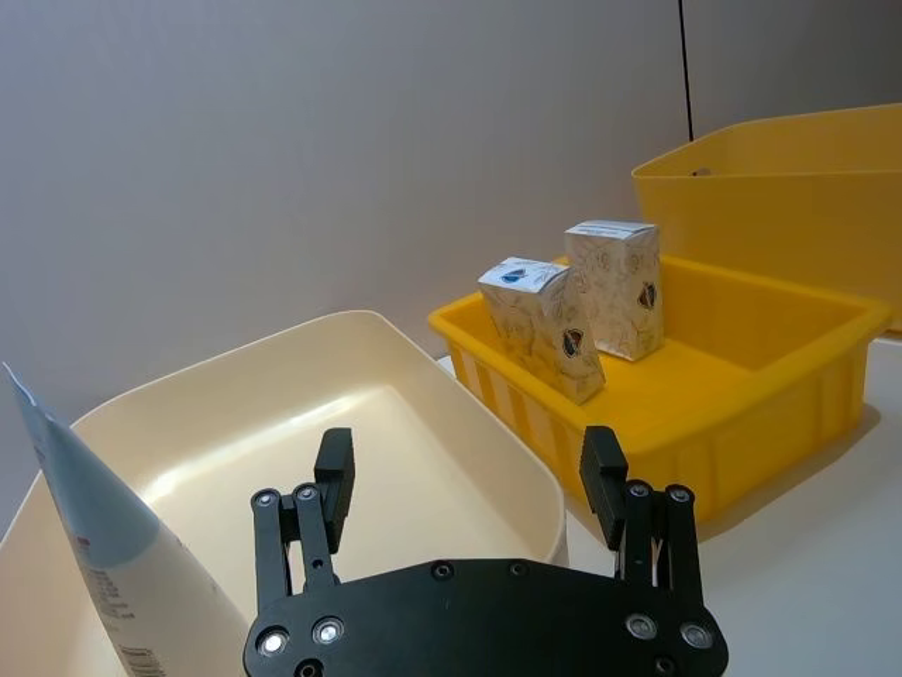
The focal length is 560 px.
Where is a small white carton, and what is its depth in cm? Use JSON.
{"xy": [540, 320], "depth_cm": 35.5}
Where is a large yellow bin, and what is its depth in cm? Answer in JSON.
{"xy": [791, 198], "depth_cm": 38.1}
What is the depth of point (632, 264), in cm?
39.4
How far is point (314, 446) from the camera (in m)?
0.439
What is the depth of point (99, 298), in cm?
40.7
